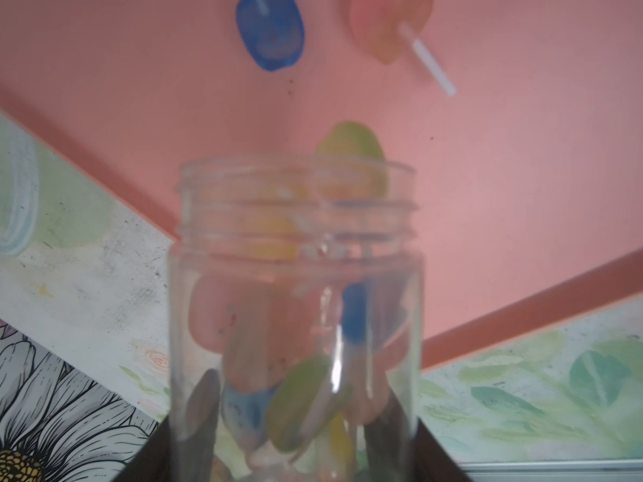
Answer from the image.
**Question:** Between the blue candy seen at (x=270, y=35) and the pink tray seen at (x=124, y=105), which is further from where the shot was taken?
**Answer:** the pink tray

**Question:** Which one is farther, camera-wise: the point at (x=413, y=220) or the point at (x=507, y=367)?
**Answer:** the point at (x=507, y=367)

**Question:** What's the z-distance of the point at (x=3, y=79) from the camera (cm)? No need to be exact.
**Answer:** 12 centimeters

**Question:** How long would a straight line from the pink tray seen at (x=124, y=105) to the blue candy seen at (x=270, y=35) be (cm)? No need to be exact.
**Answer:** 8 centimeters

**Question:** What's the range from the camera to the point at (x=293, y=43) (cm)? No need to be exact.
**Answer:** 10 centimeters

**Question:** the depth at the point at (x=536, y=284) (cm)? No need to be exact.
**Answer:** 15 centimeters

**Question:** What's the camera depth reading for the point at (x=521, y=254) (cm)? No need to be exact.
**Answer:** 14 centimeters

